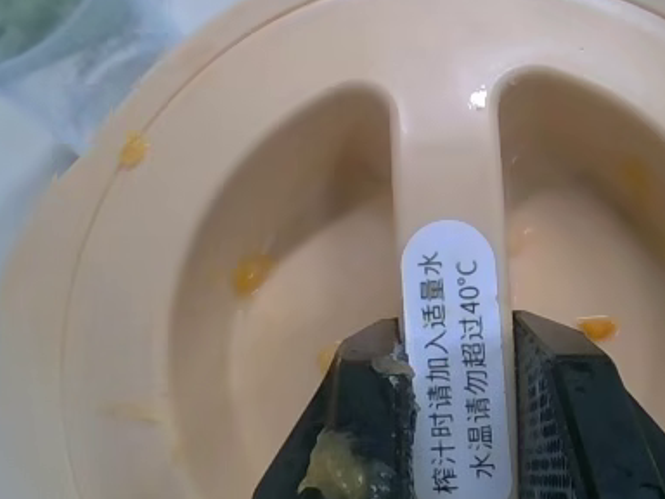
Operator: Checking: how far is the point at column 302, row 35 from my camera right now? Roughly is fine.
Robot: approximately 116 millimetres
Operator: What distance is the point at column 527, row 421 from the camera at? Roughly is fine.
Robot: approximately 84 millimetres
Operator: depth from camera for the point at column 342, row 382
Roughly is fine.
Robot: approximately 82 millimetres
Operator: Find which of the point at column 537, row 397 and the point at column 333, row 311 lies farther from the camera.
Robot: the point at column 333, row 311
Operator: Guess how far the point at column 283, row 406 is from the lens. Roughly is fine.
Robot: approximately 114 millimetres
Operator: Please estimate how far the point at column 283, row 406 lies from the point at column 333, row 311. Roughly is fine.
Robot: approximately 18 millimetres
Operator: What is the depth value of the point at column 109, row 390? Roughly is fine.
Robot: approximately 101 millimetres
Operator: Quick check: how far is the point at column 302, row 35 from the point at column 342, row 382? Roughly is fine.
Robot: approximately 62 millimetres
